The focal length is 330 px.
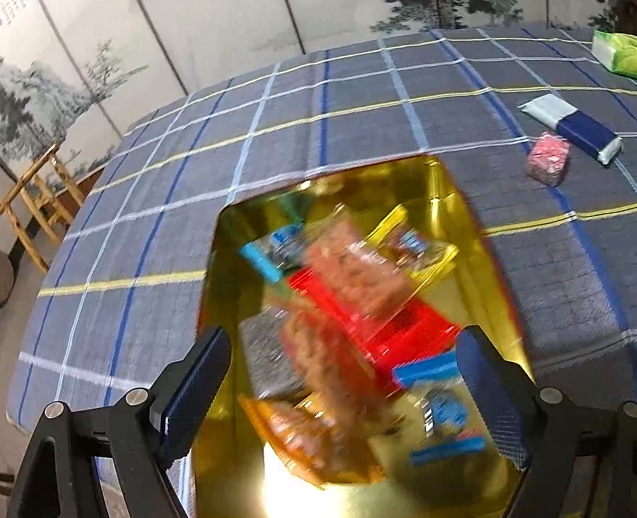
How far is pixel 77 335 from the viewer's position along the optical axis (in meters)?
0.297

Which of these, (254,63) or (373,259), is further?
(254,63)

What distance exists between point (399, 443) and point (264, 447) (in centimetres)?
8.5

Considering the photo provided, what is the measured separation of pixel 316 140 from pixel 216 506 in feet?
1.169

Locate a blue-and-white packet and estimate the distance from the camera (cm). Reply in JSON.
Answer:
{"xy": [576, 126], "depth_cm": 23.7}

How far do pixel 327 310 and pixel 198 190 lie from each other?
249 millimetres

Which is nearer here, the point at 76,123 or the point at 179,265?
the point at 179,265

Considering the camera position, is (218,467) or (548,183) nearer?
(218,467)

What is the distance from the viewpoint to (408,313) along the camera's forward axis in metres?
0.193

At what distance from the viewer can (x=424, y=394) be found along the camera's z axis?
0.517 ft

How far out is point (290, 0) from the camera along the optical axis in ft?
2.709

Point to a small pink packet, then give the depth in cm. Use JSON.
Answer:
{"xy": [549, 157], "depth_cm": 21.7}

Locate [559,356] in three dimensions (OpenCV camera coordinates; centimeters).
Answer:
(14.9, 6.5, 15.6)

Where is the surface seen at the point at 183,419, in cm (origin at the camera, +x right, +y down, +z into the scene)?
(-3.6, 4.3, 7.3)

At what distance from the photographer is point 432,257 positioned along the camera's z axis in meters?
0.210

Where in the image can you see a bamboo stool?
[38, 199]

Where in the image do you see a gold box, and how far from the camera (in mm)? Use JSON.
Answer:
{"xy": [491, 262], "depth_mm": 157}

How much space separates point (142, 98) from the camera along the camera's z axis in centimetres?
112.6

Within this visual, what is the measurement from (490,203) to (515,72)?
0.284m

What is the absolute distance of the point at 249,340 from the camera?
0.200 meters

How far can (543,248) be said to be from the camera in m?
0.200
